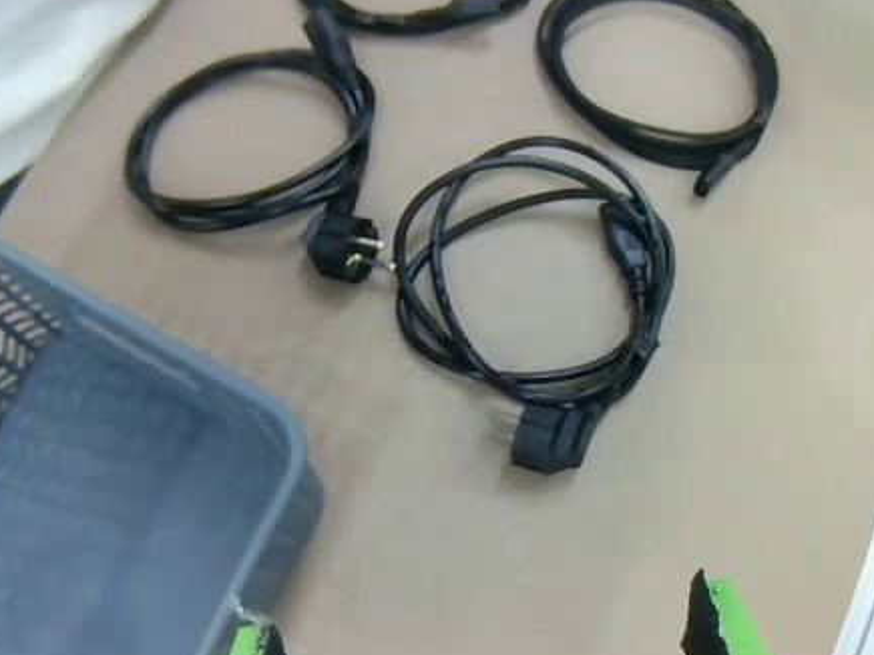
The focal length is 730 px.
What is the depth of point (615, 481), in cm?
39.6
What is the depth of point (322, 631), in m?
0.368
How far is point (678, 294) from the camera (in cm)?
42.0
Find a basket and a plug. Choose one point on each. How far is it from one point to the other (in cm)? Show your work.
Basket: at (83, 493), depth ~ 36.6 cm
Plug: at (342, 242), depth ~ 37.6 cm
Gap in the image plane ~ 20.4 cm
Depth gap = 37.6 - 36.6 = 1.0 cm
Total distance = sqrt(gap in the image plane**2 + depth gap**2) = sqrt(20.4**2 + 1.0**2) = 20.4 cm
